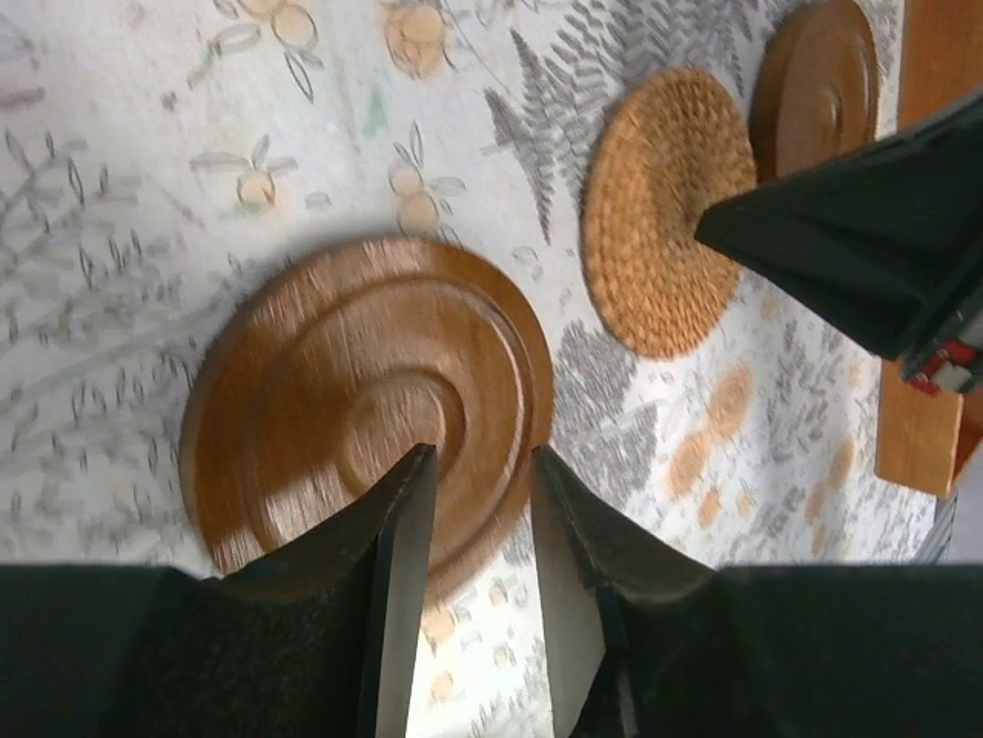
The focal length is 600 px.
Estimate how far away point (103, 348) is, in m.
0.12
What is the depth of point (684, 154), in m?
0.22
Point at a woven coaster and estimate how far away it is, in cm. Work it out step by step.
Position in the image: (673, 154)
Edges: (642, 353), (691, 69)
Span in pixels = sqrt((691 - 642)^2 + (353 - 69)^2) = 288 px
True span: about 10.4 cm
Depth = focal length * true span / span in pixels = 600 * 10.4 / 288 = 21.7 cm
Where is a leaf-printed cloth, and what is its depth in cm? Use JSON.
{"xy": [192, 142], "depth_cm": 12.3}
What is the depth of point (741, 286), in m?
0.28
